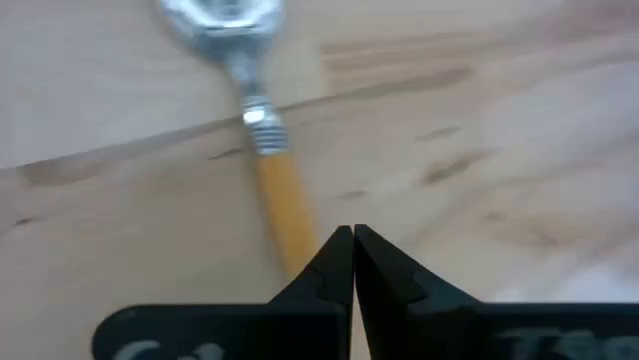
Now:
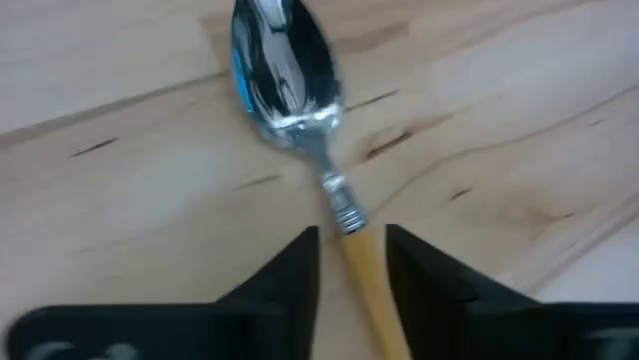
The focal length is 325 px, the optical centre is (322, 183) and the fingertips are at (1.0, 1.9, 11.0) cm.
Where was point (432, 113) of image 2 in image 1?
[481, 148]
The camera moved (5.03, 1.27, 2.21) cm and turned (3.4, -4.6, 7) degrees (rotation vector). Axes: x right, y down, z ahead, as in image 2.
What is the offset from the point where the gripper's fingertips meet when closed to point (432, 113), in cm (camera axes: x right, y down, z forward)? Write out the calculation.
Same point in image 1: (481, 148)
Lens distortion: small
Without the rotation = (481, 148) rotated by (-3.4, 4.6, -7) degrees = (509, 145)
Shift in x = 509 - 432 = 77 px
Pixels from centre = 509 - 322 = 187 px
Depth = (focal length × move right - pixels from centre × move ahead) / shift = (325 × 5.03 - 187 × 2.21) / 77 = (1634.75 - 413.27) / 77 = 1221.48 / 77 = 15.9 cm
Right of the camera = (x - centre x) × depth / focal length = (432 - 322) × 15.9 / 325 = 5.4 cm
Down from the camera = (y - centre y) × depth / focal length = (113 - 183) × 15.9 / 325 = -3.4 cm
Offset = (right, down, depth) - fingertips = (5.4, -3.4, 15.9) - (1.0, 1.9, 11.0) = (4.4, -5.3, 4.9) cm
If I closed now, would that point be between the fingertips? no
